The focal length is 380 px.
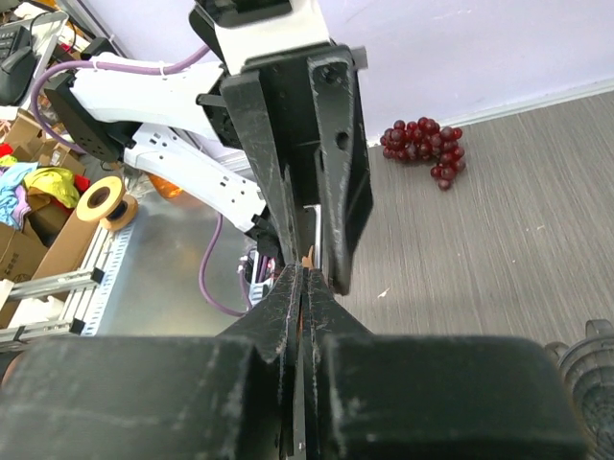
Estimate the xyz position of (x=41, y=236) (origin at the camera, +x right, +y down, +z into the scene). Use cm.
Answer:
(-161.1, 4.0, 224.4)

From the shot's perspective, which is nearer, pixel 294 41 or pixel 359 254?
pixel 294 41

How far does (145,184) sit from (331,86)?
0.886 meters

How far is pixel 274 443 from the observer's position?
0.062 metres

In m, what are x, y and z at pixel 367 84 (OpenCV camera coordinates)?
(0.114, -0.278, 0.718)

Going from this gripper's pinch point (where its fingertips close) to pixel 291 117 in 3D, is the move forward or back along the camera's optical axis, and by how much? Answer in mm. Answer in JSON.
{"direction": "forward", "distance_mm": 61}

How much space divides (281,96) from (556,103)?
0.646m

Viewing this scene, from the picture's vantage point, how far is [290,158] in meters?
0.218

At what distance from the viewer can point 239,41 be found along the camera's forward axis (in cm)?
20.7

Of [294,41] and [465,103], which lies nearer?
[294,41]

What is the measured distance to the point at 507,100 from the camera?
71.4cm

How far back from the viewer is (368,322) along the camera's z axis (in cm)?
55.1

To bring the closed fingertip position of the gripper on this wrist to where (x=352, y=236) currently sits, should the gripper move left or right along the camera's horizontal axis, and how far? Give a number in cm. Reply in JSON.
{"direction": "right", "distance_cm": 2.9}

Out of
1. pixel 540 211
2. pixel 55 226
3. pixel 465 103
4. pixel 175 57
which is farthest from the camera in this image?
pixel 55 226

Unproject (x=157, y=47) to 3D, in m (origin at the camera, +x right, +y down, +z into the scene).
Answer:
(-0.274, -0.332, 0.677)

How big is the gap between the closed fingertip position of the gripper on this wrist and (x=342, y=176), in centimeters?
7.2

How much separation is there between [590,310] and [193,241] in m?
0.673

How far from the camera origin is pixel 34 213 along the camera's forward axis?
7.325 ft

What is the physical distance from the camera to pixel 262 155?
20.4 centimetres

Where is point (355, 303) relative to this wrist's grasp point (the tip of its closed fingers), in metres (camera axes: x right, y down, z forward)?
(0.075, 0.095, 0.426)

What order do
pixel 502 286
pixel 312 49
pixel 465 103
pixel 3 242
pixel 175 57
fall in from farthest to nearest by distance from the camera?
pixel 3 242
pixel 465 103
pixel 175 57
pixel 502 286
pixel 312 49

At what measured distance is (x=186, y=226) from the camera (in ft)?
2.672

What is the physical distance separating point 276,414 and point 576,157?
0.680 metres

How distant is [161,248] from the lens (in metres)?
0.804

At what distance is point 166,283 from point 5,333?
1.207 ft

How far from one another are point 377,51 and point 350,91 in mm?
540

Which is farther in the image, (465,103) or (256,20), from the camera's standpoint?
(465,103)
